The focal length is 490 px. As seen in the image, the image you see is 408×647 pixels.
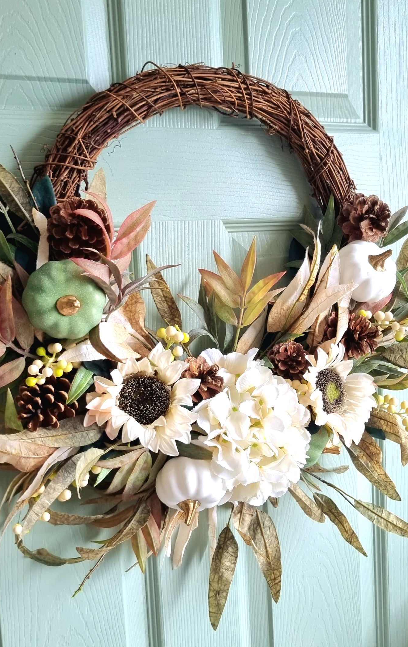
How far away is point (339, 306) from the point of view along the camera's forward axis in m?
0.63

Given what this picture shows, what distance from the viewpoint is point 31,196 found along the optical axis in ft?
1.82

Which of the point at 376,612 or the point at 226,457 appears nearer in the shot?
the point at 226,457

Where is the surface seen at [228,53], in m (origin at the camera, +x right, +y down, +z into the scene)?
(0.04, -0.39, 0.70)

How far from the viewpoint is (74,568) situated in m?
0.67

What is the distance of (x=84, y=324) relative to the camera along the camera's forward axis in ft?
1.66

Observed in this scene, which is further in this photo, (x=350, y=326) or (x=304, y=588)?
(x=304, y=588)

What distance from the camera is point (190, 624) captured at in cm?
74

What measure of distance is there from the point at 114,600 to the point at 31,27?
770 mm

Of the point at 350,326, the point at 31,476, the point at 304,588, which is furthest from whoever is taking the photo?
the point at 304,588

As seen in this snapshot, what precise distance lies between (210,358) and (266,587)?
0.44 meters

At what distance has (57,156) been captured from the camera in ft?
1.89

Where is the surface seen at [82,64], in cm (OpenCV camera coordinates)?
(-15, -33, 62)

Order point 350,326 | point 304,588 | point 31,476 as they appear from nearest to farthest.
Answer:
1. point 31,476
2. point 350,326
3. point 304,588

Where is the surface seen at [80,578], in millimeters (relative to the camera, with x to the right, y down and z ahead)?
(-172, 354, 673)

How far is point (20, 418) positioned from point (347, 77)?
70 cm

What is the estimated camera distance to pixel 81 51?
24.4 inches

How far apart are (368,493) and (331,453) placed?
0.60 feet

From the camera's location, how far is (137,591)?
71 cm

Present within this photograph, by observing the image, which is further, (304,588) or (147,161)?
(304,588)

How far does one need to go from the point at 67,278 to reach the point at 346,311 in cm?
35

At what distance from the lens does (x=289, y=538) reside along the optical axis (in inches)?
31.5

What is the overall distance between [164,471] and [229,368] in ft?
0.49
